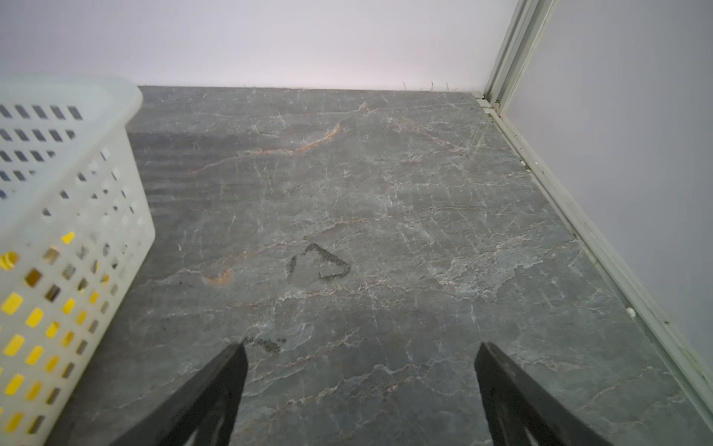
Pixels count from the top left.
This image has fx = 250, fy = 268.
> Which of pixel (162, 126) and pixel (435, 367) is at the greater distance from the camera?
Pixel (162, 126).
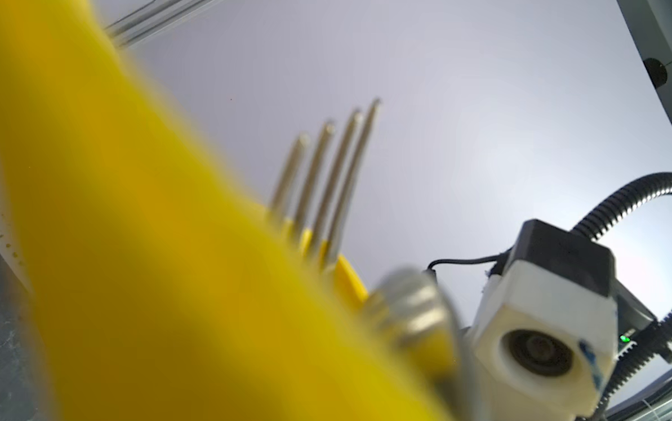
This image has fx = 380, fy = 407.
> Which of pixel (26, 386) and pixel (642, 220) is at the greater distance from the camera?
Pixel (642, 220).
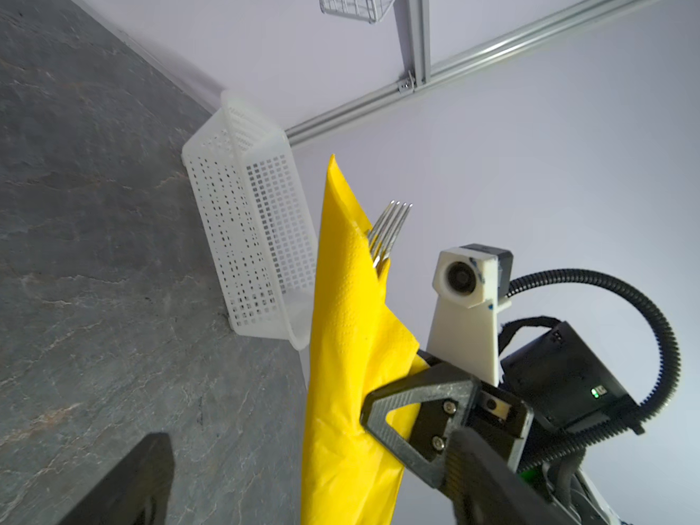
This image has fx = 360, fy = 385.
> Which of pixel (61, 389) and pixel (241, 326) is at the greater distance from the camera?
Pixel (241, 326).
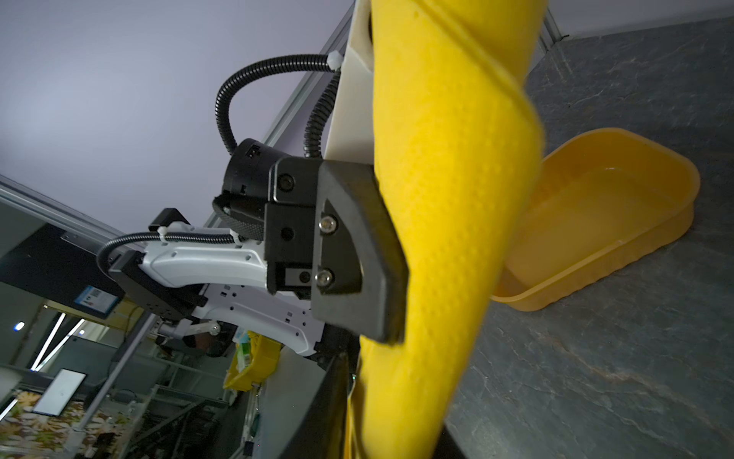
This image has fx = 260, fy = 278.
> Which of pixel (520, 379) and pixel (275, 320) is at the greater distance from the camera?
Pixel (275, 320).
